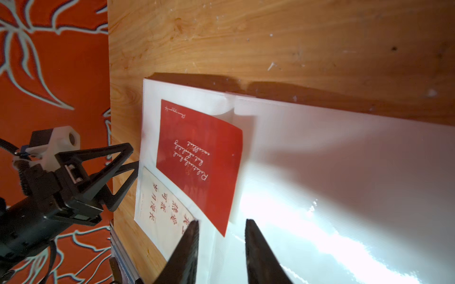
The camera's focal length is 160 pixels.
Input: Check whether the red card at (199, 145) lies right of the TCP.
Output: No.
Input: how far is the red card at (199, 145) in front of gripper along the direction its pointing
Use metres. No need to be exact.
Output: 0.09
